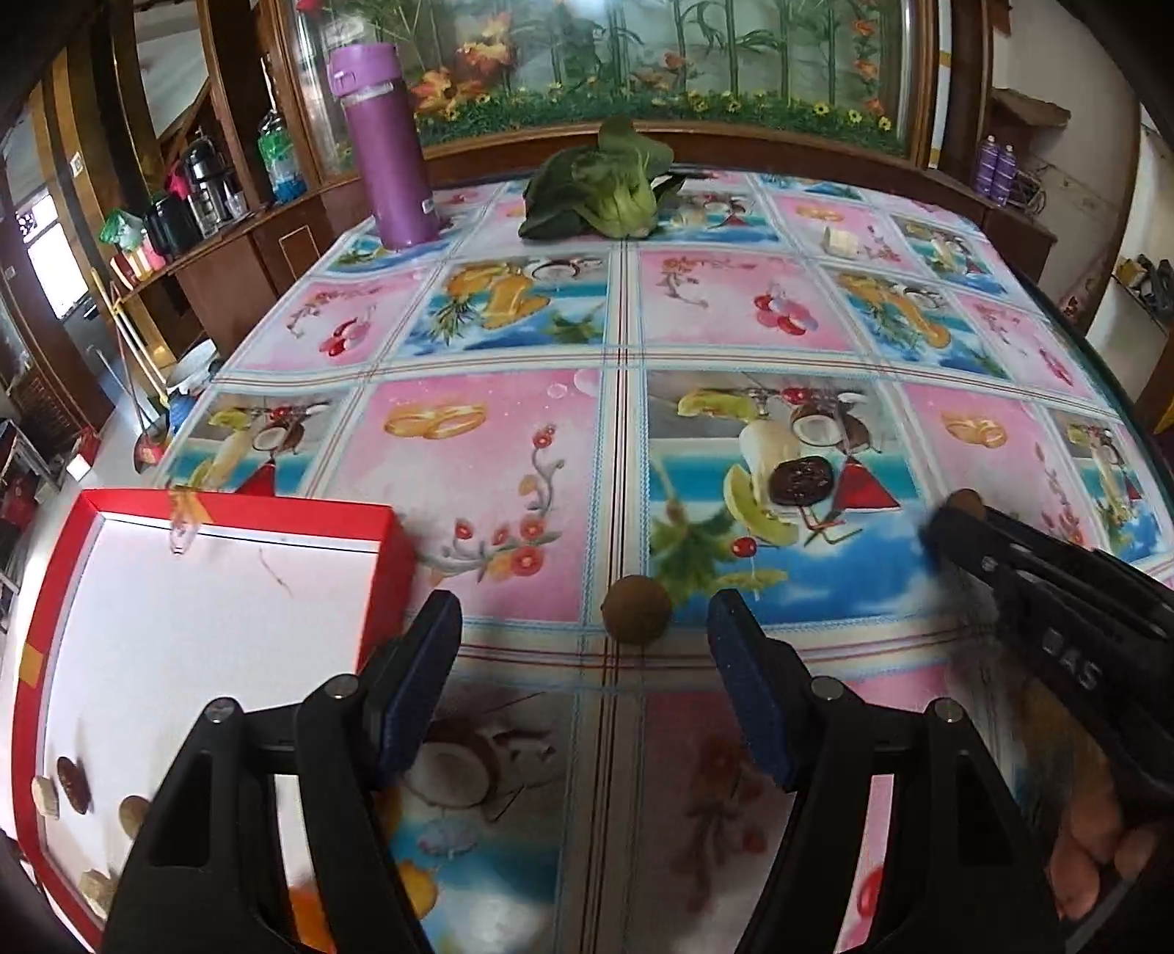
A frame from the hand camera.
[request] Does the brown round fruit located at <635, 621> measure less than 1 centimetre from side to side? Reply YES or NO.
[reply] NO
[request] Which would the camera see as farther away: the red tray located at <386, 544> or the tablecloth located at <478, 456>?
[reply] tablecloth
[request] The tablecloth located at <478, 456> from the red tray located at <386, 544>, distance in centimetres? Round it.
[reply] 7
